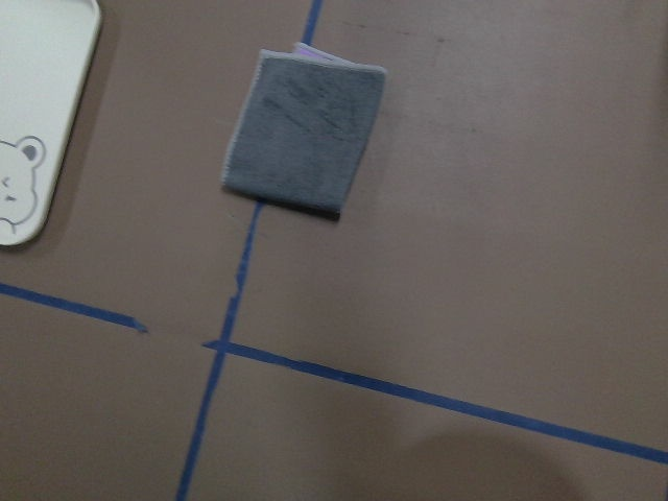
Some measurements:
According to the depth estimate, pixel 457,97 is 44.4 cm from the camera.
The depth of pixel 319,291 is 43.9 cm.
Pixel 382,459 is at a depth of 41.9 cm.
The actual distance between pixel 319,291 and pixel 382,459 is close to 15.6 cm.
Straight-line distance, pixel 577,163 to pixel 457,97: 12.1 cm.
